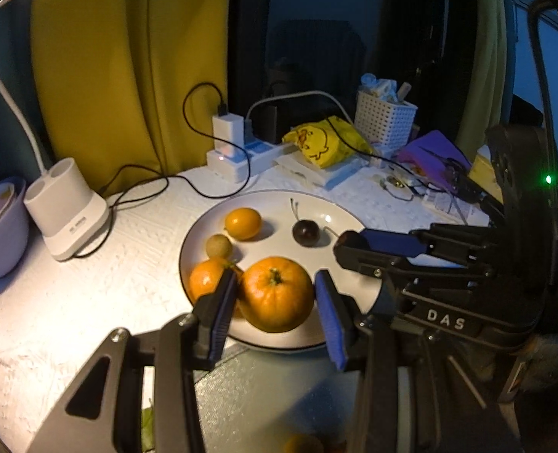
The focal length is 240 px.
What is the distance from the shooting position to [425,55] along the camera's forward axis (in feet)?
1.966

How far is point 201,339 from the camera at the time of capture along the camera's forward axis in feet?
0.235

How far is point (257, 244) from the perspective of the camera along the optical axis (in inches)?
9.12

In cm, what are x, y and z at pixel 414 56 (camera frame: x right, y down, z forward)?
(55.8, -68.1, 64.0)

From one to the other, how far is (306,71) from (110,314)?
0.577m

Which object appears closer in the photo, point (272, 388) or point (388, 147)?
point (272, 388)

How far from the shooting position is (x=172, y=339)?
65 millimetres

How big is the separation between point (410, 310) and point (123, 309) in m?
0.217

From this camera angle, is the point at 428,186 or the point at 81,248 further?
the point at 428,186

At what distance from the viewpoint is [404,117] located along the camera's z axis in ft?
1.217

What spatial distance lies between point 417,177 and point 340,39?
421mm

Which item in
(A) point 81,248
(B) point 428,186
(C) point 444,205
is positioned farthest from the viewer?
(B) point 428,186

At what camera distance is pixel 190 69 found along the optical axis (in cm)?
23.3

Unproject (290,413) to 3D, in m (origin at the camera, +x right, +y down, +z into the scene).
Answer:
(0.009, 0.130, 0.123)

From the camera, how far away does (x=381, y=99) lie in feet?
1.160

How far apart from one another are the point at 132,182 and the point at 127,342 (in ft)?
1.028

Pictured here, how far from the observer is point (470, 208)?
0.272 meters
